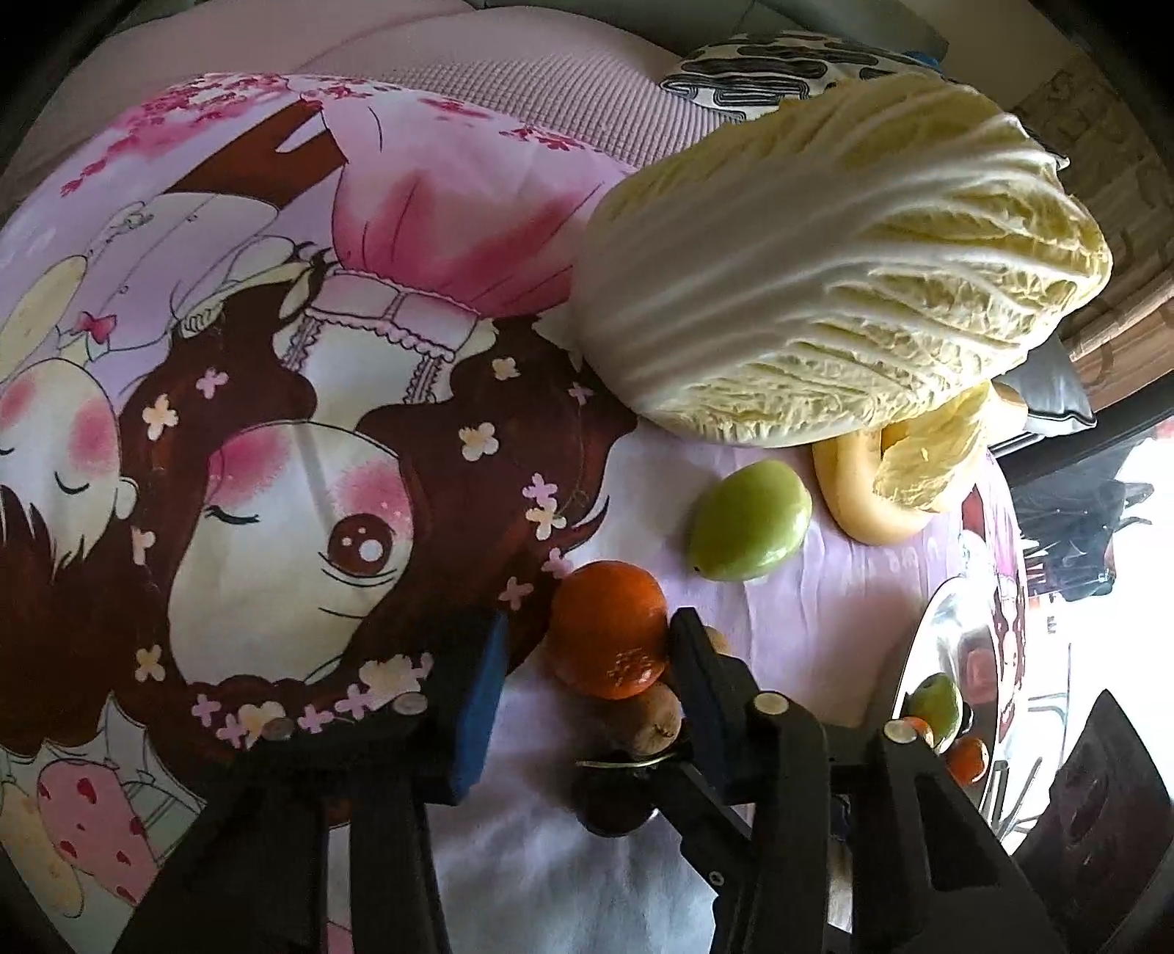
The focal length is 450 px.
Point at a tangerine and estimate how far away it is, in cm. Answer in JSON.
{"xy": [609, 610], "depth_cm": 11.7}
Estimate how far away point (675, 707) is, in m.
0.13
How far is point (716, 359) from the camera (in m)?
0.11
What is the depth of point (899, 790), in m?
0.05
